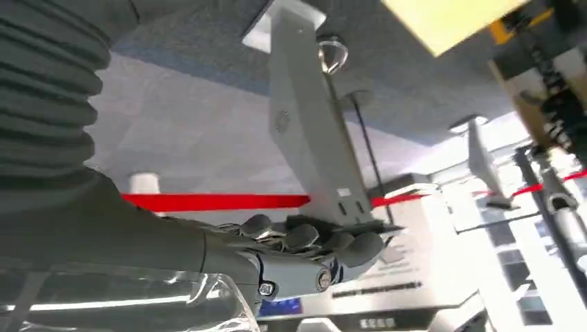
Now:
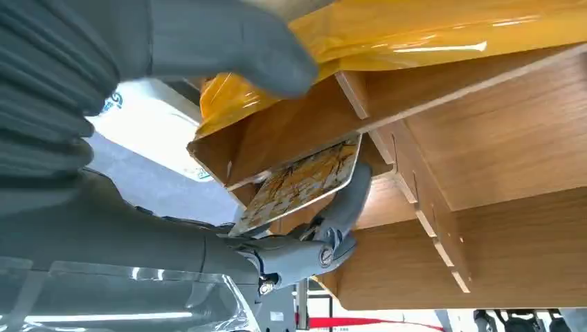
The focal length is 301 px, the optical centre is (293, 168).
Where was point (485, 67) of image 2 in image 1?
out of view
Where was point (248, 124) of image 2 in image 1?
out of view
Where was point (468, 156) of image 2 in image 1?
out of view
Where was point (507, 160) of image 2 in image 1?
out of view
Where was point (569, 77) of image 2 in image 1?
out of view
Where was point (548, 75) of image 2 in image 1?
out of view
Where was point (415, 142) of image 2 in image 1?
out of view
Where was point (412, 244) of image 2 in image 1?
out of view
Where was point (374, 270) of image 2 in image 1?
out of view
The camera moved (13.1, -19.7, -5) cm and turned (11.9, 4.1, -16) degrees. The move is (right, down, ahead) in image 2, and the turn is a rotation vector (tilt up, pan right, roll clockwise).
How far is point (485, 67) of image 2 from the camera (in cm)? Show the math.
Match in image 1: out of view, so can't triangulate
Depth by eye ≈ 9.8 cm
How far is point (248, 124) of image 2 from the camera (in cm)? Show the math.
Match in image 1: out of view, so can't triangulate
Depth by eye ≈ 19.5 cm
